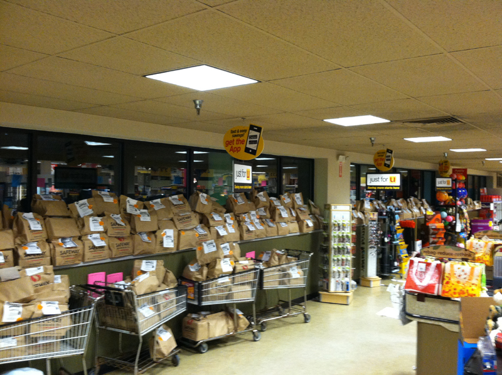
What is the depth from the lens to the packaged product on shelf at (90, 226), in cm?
445.3
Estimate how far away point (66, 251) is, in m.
4.180
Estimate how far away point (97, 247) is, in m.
4.434
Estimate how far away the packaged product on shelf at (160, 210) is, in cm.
525.4
